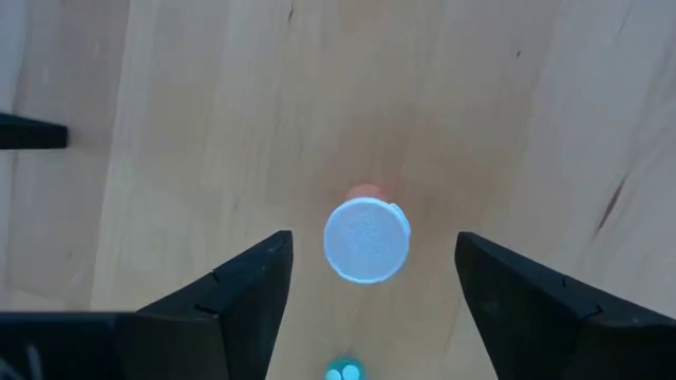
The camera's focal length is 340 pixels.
Could you tell me the width of the white cap? Round it.

1 in

Find the distance between the white cap and the camera. Round it.

4 in

